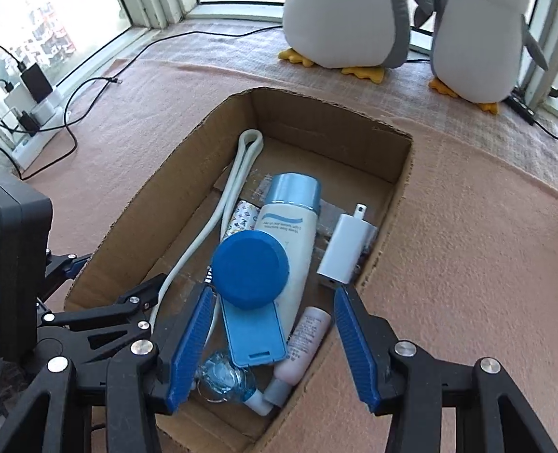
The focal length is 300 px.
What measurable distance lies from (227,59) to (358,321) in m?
0.43

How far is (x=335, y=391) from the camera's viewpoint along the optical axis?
0.19 meters

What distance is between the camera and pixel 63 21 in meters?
0.35

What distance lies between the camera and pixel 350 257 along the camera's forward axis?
193 millimetres

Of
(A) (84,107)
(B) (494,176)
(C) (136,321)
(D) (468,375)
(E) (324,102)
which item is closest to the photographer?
(D) (468,375)

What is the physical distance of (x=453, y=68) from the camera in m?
0.28

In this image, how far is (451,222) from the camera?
0.779 ft

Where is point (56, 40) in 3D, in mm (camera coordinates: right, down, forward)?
(-422, -347, 361)

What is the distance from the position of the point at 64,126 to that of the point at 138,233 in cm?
32.2

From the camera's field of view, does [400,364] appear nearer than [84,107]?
Yes

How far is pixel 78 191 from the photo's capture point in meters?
0.31

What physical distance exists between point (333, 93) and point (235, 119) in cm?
14.1

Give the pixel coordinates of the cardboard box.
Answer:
[387,217]

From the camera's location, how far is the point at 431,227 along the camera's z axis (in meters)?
0.24

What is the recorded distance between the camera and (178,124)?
1.101 feet

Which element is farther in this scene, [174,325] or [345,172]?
[345,172]

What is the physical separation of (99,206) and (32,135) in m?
0.24

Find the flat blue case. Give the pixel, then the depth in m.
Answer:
[255,333], 0.181 m

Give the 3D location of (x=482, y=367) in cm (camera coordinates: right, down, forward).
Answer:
(5.8, 4.1, 6.4)
